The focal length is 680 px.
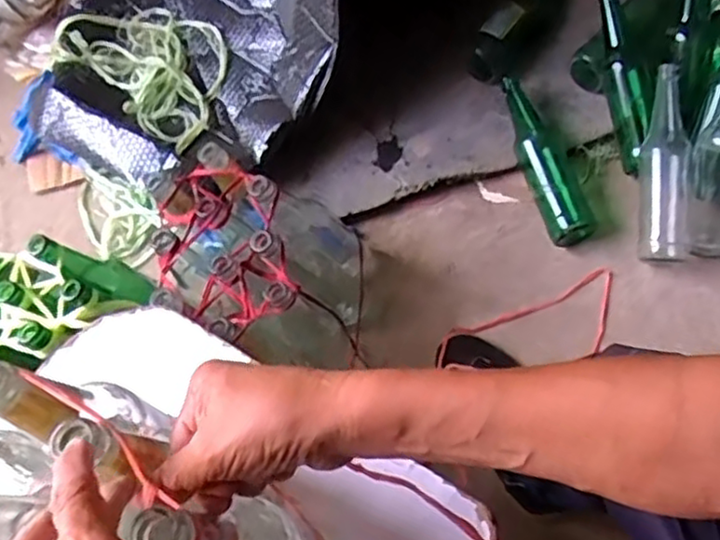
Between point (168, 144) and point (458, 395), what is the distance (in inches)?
29.85

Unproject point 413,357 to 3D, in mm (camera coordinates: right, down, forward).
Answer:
(76, 121, 924)

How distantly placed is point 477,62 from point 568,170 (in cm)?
22.5

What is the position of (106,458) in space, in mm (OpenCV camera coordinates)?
(-133, 102, 386)

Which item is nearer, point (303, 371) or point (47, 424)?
point (303, 371)

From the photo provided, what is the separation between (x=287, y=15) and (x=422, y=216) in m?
0.338

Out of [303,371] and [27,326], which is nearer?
[303,371]

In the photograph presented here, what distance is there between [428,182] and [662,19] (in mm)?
412

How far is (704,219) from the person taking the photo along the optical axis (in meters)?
0.862

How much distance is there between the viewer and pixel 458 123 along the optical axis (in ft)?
3.384

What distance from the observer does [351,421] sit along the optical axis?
350 millimetres

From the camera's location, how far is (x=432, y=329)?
93.0cm

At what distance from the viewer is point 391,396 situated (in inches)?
13.70

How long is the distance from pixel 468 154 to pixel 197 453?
721 mm

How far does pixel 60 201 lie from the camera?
1.113m

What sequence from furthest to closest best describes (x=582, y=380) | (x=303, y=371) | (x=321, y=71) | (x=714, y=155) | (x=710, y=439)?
(x=321, y=71) → (x=714, y=155) → (x=303, y=371) → (x=582, y=380) → (x=710, y=439)

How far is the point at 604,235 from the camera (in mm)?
913

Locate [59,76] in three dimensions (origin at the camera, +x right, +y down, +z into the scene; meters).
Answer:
(-0.401, -0.261, 1.030)

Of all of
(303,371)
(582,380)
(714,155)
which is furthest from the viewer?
(714,155)

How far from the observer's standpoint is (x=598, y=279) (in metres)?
0.870

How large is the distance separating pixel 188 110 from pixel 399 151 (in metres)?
0.299

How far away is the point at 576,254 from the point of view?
36.14 inches
